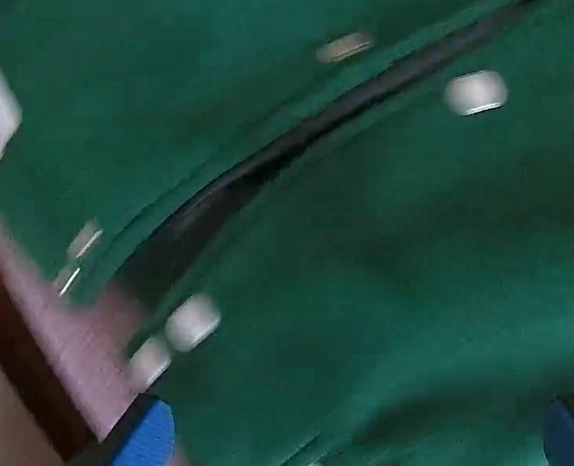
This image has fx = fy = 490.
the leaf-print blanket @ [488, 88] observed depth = Not in view.
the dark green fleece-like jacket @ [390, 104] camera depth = 140 mm.
